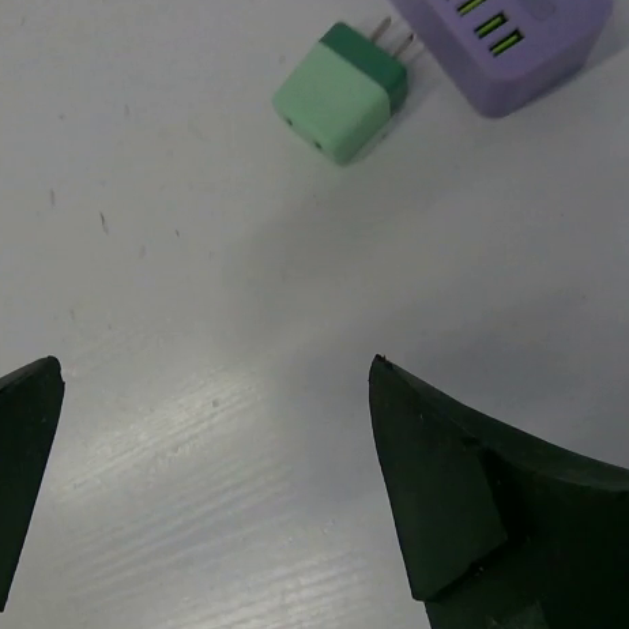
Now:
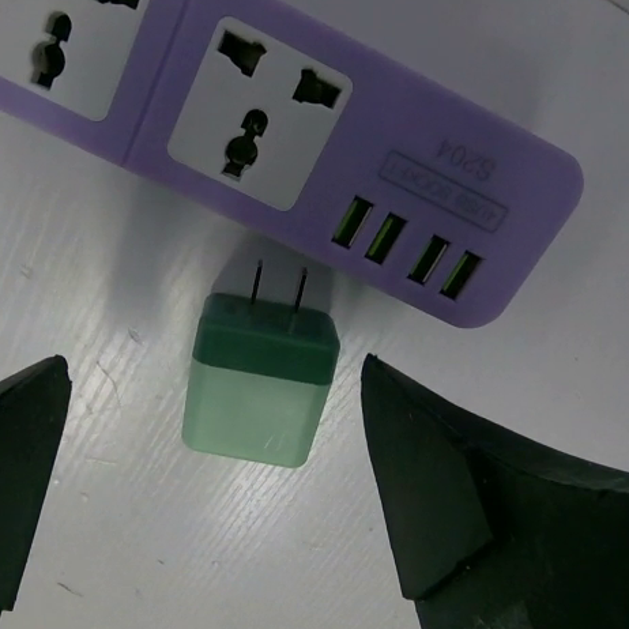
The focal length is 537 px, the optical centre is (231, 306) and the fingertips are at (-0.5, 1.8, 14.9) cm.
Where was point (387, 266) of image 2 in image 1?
[465, 18]
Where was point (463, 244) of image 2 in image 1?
[517, 23]
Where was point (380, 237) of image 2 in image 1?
[471, 4]
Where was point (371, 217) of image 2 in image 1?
out of view
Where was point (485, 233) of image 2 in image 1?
[535, 20]
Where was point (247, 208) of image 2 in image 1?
out of view
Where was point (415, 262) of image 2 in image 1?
[483, 22]
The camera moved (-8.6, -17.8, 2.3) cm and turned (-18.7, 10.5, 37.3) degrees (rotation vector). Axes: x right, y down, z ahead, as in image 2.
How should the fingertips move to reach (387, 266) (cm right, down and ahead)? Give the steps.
In image 1: (465, 18)
Lens distortion: small
Corrected for the turn = (465, 18) rotated by (18.7, -10.5, -37.3) degrees = (72, -327)
Shift in y = -327 - 266 = -593 px
Pixels from centre = -327 - 306 = -633 px
Depth = (focal length * move down - pixels from centre * move ahead) / shift = (537 * (-17.8) - (-633) * 2.3) / (-593) = (-9558.6 - (-1455.9)) / (-593) = -8102.7 / (-593) = 13.7 cm
Right of the camera = (x - centre x) * depth / focal length = (387 - 231) * 13.7 / 537 = 4.0 cm
Down from the camera = (y - centre y) * depth / focal length = (266 - 306) * 13.7 / 537 = -1.0 cm
From the fingertips = (right, down, depth) - fingertips = (4.0, -1.0, 13.7) - (-0.5, 1.8, 14.9) = (4.5, -2.8, -1.2) cm
If I closed now, would that point be between the fingertips? no
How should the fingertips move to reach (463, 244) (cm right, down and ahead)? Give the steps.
In image 1: (517, 23)
Lens distortion: small
Corrected for the turn = (517, 23) rotated by (18.7, -10.5, -37.3) degrees = (129, -356)
Shift in y = -356 - 244 = -600 px
Pixels from centre = -356 - 306 = -662 px
Depth = (focal length * move down - pixels from centre * move ahead) / shift = (537 * (-17.8) - (-662) * 2.3) / (-600) = (-9558.6 - (-1522.6)) / (-600) = -8036 / (-600) = 13.4 cm
Right of the camera = (x - centre x) * depth / focal length = (463 - 231) * 13.4 / 537 = 5.8 cm
Down from the camera = (y - centre y) * depth / focal length = (244 - 306) * 13.4 / 537 = -1.5 cm
From the fingertips = (right, down, depth) - fingertips = (5.8, -1.5, 13.4) - (-0.5, 1.8, 14.9) = (6.3, -3.3, -1.5) cm
If I closed now, would that point be between the fingertips? no
